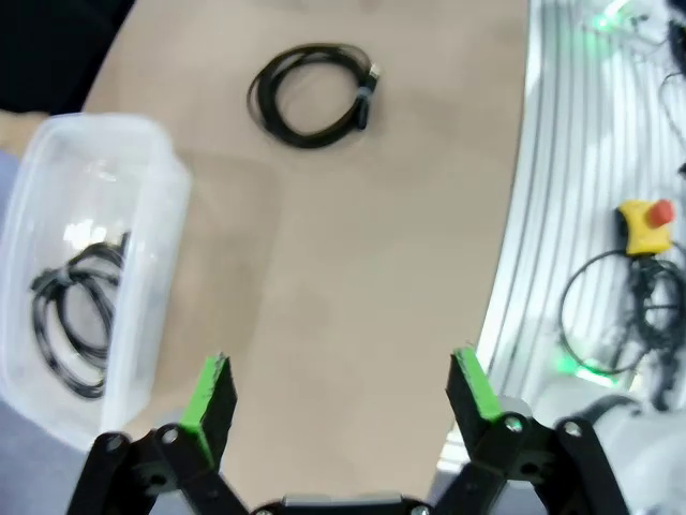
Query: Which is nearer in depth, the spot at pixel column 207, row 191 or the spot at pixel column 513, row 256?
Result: The spot at pixel column 207, row 191, I think.
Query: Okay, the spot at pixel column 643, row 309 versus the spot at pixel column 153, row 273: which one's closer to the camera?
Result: The spot at pixel column 153, row 273 is closer to the camera.
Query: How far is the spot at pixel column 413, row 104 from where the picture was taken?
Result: Roughly 16.4 in from the viewpoint.
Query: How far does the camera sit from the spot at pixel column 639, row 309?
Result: I'd estimate 19.0 in.
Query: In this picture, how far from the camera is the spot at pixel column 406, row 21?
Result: I'd say 16.7 in.
